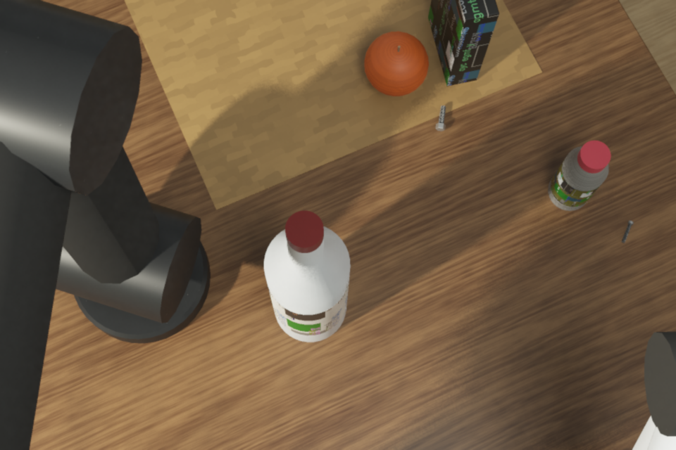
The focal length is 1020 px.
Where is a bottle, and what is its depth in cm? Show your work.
Location: (579, 176)
Opposite edges: (562, 163), (598, 187)
Apparent span = √((598 − 562)² + (187 − 163)²) = 43 px
Real span ≈ 4.3 cm
Depth = focal length × real span ÷ apparent span = 1020 × 4.3 ÷ 43 = 102.0 cm
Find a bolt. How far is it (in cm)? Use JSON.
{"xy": [441, 119], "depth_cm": 112.8}
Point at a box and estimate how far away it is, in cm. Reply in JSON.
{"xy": [462, 36], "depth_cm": 102.7}
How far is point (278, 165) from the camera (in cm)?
111.9
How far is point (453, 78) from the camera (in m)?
1.128
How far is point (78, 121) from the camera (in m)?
0.581
